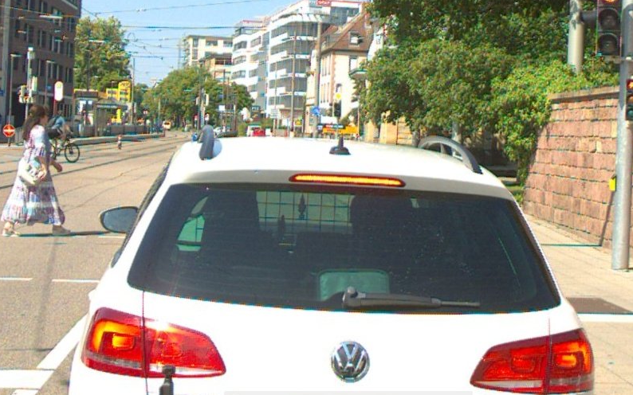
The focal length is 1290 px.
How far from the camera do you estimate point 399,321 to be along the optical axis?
12.2ft

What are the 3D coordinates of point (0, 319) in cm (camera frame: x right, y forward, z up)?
(-235, 959, -86)

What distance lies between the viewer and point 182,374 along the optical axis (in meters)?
3.68

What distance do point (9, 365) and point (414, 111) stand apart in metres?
45.2

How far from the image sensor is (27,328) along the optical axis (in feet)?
30.4

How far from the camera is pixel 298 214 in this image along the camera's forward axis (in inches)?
150

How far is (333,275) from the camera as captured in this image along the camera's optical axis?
151 inches

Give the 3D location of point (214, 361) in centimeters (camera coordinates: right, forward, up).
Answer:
(-29, 370, -44)

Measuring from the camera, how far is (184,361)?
3.77m

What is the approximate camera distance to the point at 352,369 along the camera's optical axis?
11.9 feet

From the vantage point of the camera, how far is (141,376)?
3.74 meters

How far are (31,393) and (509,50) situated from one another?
3524 cm

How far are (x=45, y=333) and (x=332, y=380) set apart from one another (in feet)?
19.1

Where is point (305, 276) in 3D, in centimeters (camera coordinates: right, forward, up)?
(-3, 362, -21)

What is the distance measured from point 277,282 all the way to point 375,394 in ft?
1.36

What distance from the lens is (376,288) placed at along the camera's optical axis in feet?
12.2

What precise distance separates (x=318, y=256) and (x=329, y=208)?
0.53 feet
